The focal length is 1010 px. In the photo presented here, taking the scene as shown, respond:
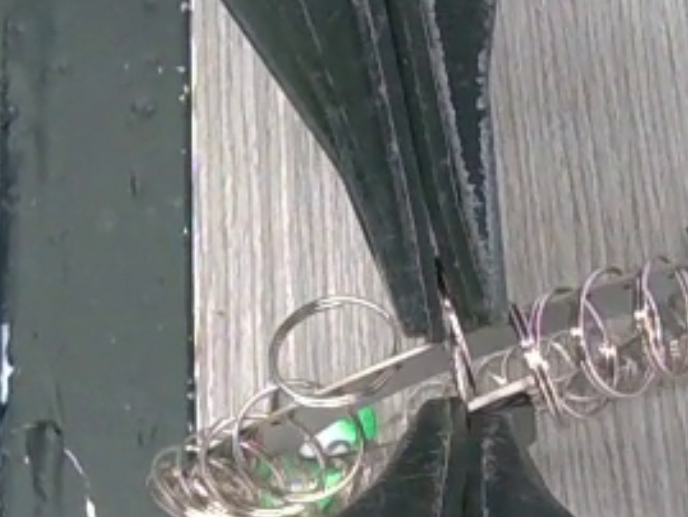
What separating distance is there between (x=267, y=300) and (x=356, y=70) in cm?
19.4

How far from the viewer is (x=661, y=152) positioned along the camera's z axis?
305mm

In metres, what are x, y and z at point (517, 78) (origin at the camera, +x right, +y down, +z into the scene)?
(0.056, -0.058, 0.319)

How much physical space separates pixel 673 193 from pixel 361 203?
19.3 centimetres

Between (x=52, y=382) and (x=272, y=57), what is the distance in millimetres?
186

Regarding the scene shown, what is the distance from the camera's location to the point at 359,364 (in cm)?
30.2

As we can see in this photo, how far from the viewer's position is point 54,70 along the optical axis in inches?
13.54

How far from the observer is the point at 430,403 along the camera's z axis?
0.475 feet

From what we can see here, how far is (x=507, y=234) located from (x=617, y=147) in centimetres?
4.5

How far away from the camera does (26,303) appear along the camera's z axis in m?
0.33

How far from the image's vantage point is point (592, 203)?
304 millimetres

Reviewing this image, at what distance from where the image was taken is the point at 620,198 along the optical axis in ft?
0.99

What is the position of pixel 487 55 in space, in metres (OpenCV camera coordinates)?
(0.018, -0.025, 0.125)

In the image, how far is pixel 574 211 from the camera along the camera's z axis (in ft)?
1.00

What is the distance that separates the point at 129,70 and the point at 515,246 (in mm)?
139

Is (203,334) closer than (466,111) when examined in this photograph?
No

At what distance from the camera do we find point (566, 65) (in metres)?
0.32

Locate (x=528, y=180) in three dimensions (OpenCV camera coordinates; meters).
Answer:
(0.058, -0.024, 0.310)

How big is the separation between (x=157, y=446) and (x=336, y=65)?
207 mm
